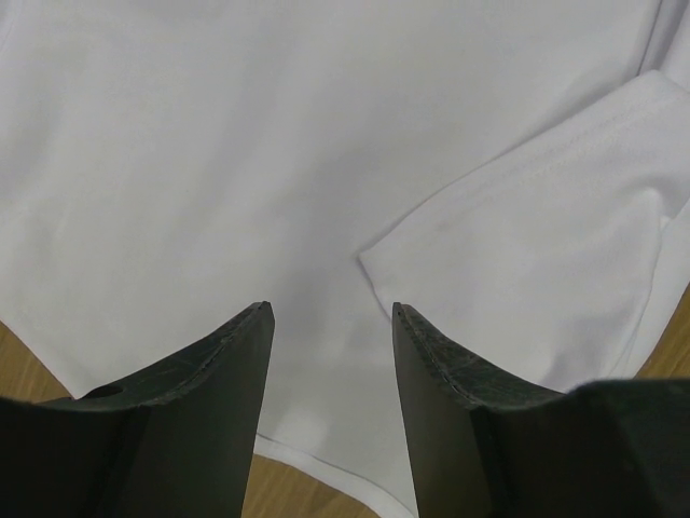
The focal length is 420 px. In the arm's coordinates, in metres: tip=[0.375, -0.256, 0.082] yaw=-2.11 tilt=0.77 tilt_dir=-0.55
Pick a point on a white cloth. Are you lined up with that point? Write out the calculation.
White cloth: pixel (207, 155)
Going straight down, the gripper lands at: (334, 282)
Error right in the picture: about -0.060 m
Error up in the picture: about 0.062 m
Picture right, in the arm's axes = (cos(yaw), sin(yaw)) = (cos(-2.11), sin(-2.11)) = (-0.513, -0.858)
Picture up, in the arm's axes = (-sin(yaw), cos(yaw)) = (0.858, -0.513)
Move = error right * picture right + error up * picture up = -0.060 * (-0.513, -0.858) + 0.062 * (0.858, -0.513) = (0.084, 0.020) m
New position = tip + move = (0.375, -0.256) + (0.084, 0.020) = (0.459, -0.236) m
Distance to move = sqrt(0.084^2 + 0.020^2) = 0.086 m
Lined up (within 0.02 m)? 0.086 >= 0.02, so no
